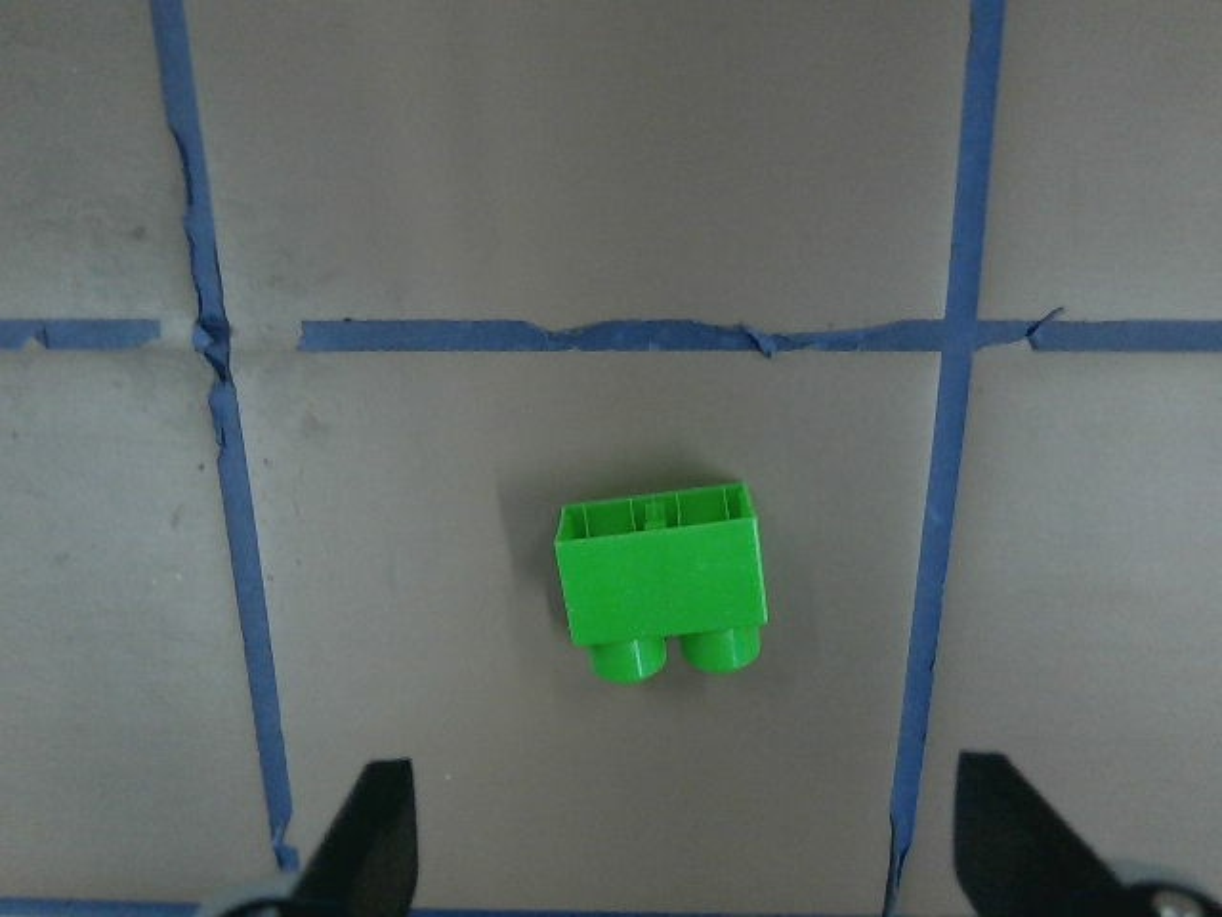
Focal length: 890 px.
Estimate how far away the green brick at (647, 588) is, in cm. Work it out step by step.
Actual size ~ 6.2 cm
Opposite edges: (565, 600), (763, 572)
Size in the image = sqrt((763 - 565)**2 + (600 - 572)**2) = 200 px
Depth = focal length * actual size / size in the image = 890 * 6.2 / 200 = 27.6 cm
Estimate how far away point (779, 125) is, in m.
0.265
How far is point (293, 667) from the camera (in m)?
0.327
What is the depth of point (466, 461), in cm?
30.0
